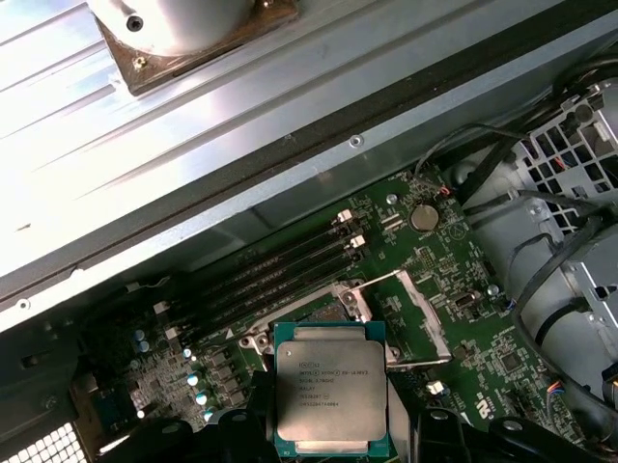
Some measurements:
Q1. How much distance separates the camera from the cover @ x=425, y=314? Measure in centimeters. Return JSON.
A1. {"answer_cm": 28.2}

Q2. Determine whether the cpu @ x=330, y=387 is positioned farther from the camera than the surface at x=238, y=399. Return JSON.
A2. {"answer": false}

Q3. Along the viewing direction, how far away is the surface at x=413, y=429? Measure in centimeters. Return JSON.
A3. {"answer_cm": 10.5}

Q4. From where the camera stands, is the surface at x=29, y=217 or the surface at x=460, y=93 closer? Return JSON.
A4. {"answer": "surface at x=460, y=93"}

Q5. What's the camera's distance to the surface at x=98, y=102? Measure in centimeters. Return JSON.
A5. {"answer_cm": 31.3}

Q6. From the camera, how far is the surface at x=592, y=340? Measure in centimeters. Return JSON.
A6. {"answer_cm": 28.8}

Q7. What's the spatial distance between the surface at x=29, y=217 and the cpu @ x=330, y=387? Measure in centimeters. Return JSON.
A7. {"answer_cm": 29.6}

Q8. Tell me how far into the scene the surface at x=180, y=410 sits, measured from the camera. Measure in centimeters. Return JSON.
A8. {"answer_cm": 28.0}

